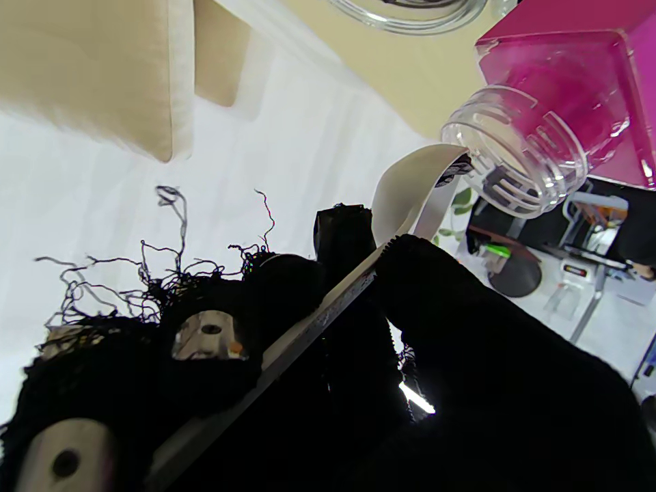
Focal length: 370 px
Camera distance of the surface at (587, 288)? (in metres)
2.295 metres.
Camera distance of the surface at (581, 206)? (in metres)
2.345 metres.
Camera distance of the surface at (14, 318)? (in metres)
0.373 metres.
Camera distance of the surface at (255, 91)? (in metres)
0.538 metres.
